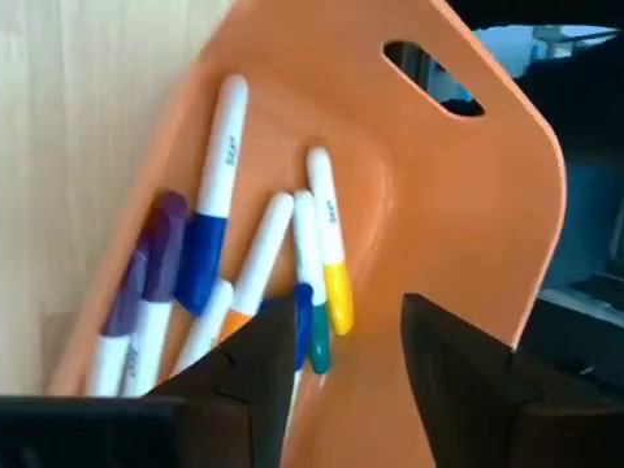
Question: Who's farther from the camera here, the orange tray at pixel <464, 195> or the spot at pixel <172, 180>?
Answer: the orange tray at pixel <464, 195>

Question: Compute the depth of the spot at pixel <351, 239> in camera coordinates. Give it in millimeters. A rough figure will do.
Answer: about 199 millimetres

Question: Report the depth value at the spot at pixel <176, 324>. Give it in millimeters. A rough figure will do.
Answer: about 157 millimetres

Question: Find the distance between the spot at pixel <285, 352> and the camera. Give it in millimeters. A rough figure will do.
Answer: about 83 millimetres

